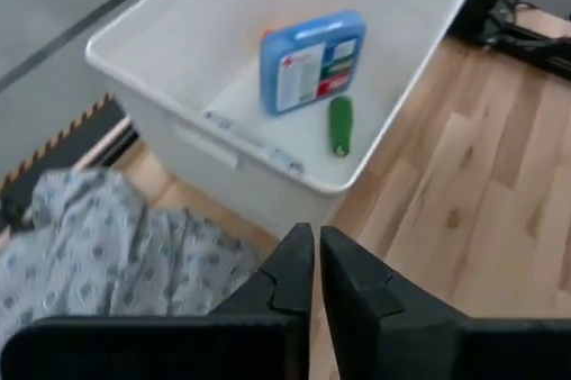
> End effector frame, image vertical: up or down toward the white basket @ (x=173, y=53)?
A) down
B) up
B) up
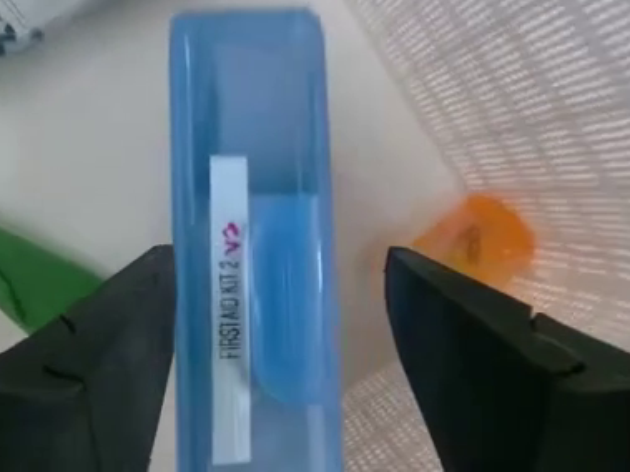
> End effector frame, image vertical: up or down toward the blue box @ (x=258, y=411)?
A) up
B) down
B) down
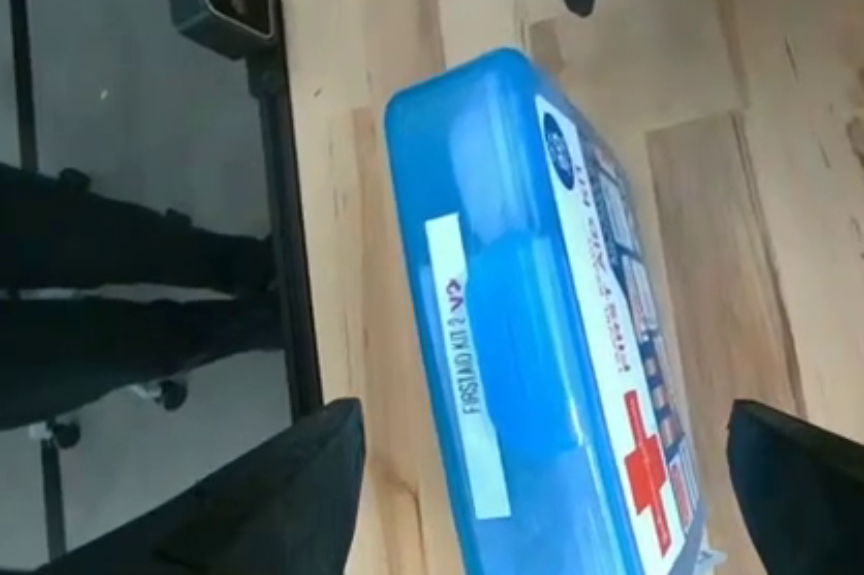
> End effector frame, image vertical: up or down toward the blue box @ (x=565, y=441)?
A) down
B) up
A) down
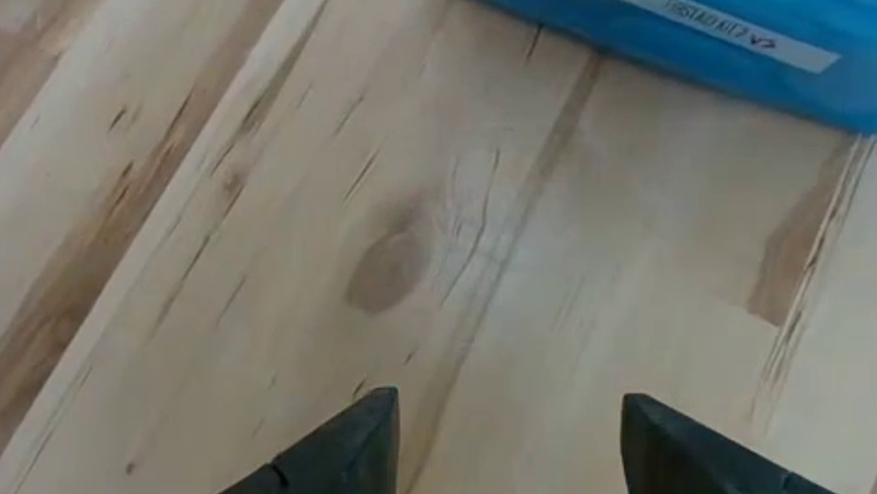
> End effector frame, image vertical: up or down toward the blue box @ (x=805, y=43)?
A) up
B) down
A) up
